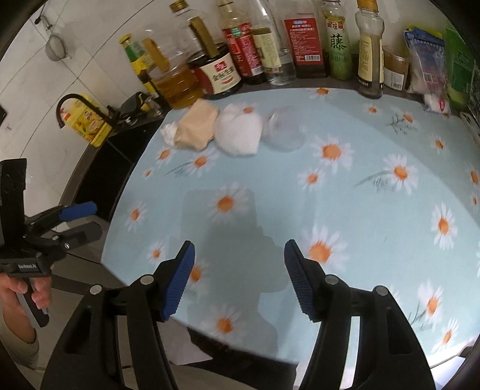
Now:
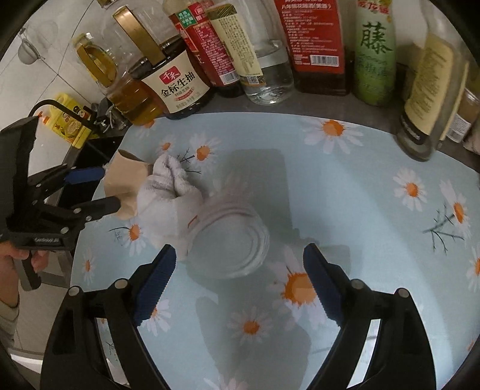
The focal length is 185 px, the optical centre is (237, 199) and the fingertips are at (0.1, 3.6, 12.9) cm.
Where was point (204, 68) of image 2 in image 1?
[240, 65]
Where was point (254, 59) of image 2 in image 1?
[277, 57]
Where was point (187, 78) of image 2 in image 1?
[230, 70]
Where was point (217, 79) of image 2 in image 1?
[249, 72]
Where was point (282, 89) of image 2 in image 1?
[289, 78]
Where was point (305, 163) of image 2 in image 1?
[312, 105]
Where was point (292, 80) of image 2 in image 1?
[294, 71]
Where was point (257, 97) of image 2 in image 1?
[275, 81]
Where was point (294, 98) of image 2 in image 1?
[296, 82]
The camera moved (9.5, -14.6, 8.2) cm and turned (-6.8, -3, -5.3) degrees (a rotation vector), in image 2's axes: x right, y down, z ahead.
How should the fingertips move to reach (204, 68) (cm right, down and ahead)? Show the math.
Same point in image 1: (240, 65)
Lens distortion: too large to triangulate
Depth ≈ 19.8 cm
Right of the camera ≈ -4.4 cm
Down from the camera ≈ -17.3 cm
From the fingertips = (right, down, depth) - fingertips = (-4.4, -17.3, 19.8) - (0.1, 3.6, 12.9) = (-4.5, -20.9, 6.9) cm
Between the fingers? no
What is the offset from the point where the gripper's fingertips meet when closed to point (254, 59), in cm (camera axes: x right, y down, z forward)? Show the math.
Same point in image 1: (277, 57)
Lens distortion: too large to triangulate
Depth ≈ 14.4 cm
Right of the camera ≈ 1.7 cm
Down from the camera ≈ -13.8 cm
From the fingertips = (right, down, depth) - fingertips = (1.7, -13.8, 14.4) - (0.1, 3.6, 12.9) = (1.6, -17.4, 1.5) cm
Between the fingers? no
